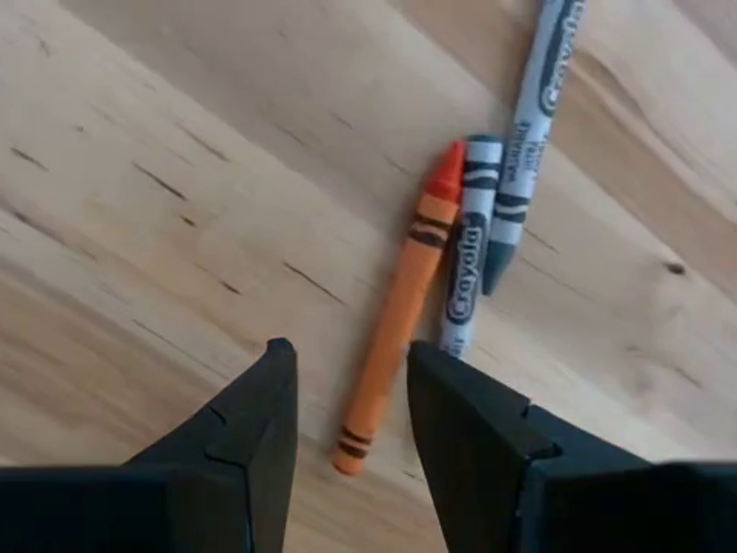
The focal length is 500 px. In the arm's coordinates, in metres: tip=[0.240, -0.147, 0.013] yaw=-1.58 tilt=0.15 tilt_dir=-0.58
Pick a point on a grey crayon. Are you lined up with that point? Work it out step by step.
Grey crayon: pixel (470, 264)
Spot straight below the gripper: (345, 323)
Offset right in the picture: about 0.031 m
Offset up in the picture: about 0.017 m
Picture right, in the arm's axes = (cos(yaw), sin(yaw)) = (cos(-1.58), sin(-1.58)) = (-0.009, -1.000)
Picture up, in the arm's axes = (-sin(yaw), cos(yaw)) = (1.000, -0.009)
Move = offset right * picture right + offset up * picture up = 0.031 * (-0.009, -1.000) + 0.017 * (1.000, -0.009) = (0.017, -0.031) m
Target = tip + move = (0.240, -0.147) + (0.017, -0.031) = (0.257, -0.178) m
Distance to move = sqrt(0.017^2 + (-0.031)^2) = 0.035 m
Lined up (within 0.02 m)? 0.035 >= 0.02, so no
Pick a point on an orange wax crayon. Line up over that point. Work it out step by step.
Orange wax crayon: pixel (398, 307)
Spot straight below the gripper: (345, 323)
Offset right in the picture: about 0.013 m
Offset up in the picture: about 0.006 m
Picture right, in the arm's axes = (cos(yaw), sin(yaw)) = (cos(-1.58), sin(-1.58)) = (-0.009, -1.000)
Picture up, in the arm's axes = (-sin(yaw), cos(yaw)) = (1.000, -0.009)
Move = offset right * picture right + offset up * picture up = 0.013 * (-0.009, -1.000) + 0.006 * (1.000, -0.009) = (0.006, -0.013) m
Target = tip + move = (0.240, -0.147) + (0.006, -0.013) = (0.246, -0.160) m
Distance to move = sqrt(0.006^2 + (-0.013)^2) = 0.014 m
Lined up before the move (within 0.02 m)? 0.014 < 0.02, so yes
